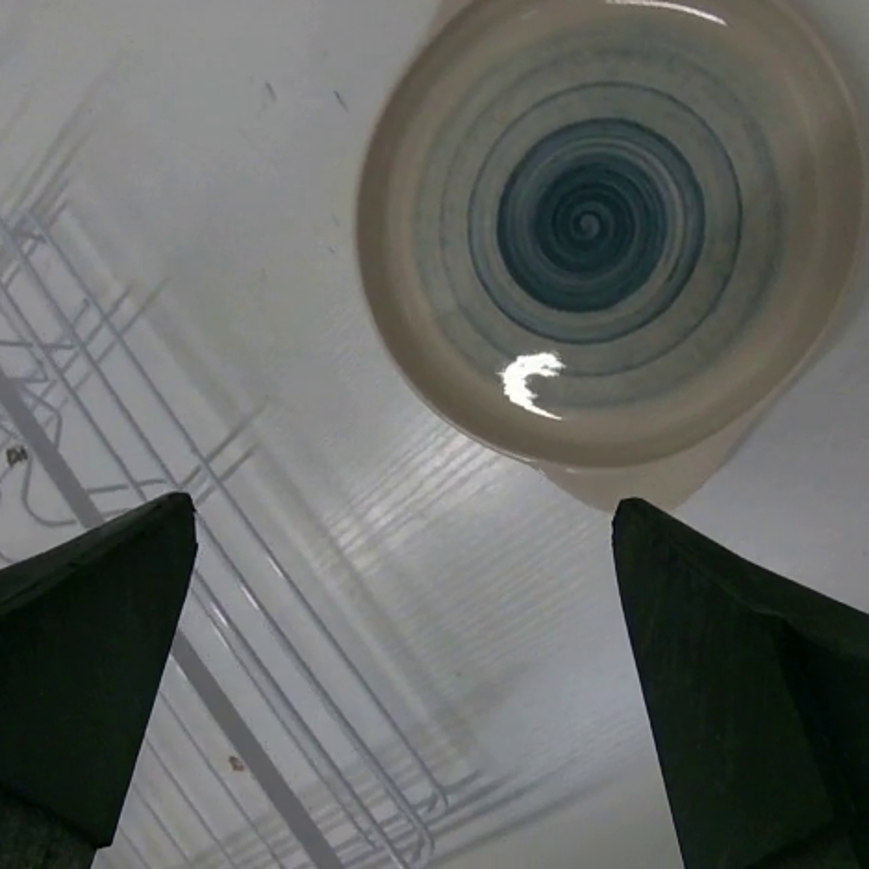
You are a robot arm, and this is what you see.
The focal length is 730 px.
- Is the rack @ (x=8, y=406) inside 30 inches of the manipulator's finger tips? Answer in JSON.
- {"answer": true}
